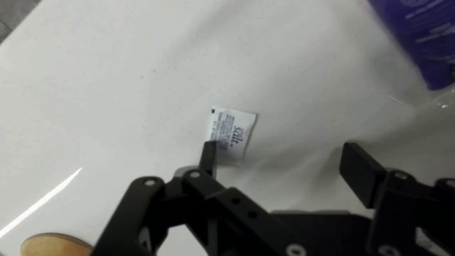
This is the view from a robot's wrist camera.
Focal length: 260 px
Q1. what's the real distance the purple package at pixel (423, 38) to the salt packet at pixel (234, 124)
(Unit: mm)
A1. Around 101 millimetres

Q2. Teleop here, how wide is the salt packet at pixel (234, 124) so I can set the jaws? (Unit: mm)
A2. Around 26 millimetres

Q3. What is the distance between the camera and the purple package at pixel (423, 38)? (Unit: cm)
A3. Around 12.1 centimetres

